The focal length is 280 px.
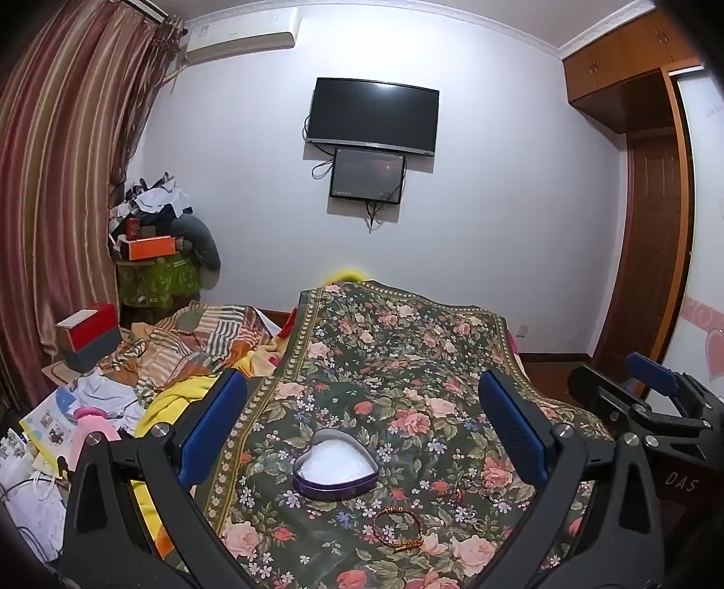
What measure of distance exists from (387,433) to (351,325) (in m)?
0.456

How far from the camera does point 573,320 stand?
1752 millimetres

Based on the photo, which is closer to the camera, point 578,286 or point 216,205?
point 216,205

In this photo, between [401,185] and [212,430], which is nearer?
[212,430]

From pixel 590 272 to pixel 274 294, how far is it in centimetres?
235.3

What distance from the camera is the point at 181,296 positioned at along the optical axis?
139.1 centimetres

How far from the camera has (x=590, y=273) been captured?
1.643 m

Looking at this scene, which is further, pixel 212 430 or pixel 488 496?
pixel 488 496

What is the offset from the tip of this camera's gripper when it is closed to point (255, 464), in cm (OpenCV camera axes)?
(-13.5, 18.2, 15.1)

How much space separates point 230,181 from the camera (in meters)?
1.496

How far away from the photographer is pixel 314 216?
157.2cm

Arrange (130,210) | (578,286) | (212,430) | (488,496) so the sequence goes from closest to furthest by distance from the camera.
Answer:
(212,430), (488,496), (130,210), (578,286)

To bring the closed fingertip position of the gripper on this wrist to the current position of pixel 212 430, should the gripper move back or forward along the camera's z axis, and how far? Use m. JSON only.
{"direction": "back", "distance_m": 0.056}

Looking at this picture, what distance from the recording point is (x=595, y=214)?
1.519m

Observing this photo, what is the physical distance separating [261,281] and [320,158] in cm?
83.7

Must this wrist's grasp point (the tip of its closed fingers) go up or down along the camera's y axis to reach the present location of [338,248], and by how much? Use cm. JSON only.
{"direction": "up", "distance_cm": 28.9}

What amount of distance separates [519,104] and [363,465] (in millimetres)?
2088

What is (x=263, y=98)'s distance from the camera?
4.449 ft

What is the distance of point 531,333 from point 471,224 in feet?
3.117

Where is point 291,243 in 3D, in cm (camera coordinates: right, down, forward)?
(-43.2, -28.8, 161.6)

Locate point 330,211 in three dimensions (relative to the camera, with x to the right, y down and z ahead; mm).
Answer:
(-190, -468, 1565)

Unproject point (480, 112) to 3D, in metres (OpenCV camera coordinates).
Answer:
(0.737, -1.132, 1.373)

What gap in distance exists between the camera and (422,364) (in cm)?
62.1

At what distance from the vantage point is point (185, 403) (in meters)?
0.406

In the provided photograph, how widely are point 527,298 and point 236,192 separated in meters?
2.049

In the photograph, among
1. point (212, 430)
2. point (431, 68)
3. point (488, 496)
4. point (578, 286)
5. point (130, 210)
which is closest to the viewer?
point (212, 430)

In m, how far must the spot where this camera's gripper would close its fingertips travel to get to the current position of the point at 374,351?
0.633
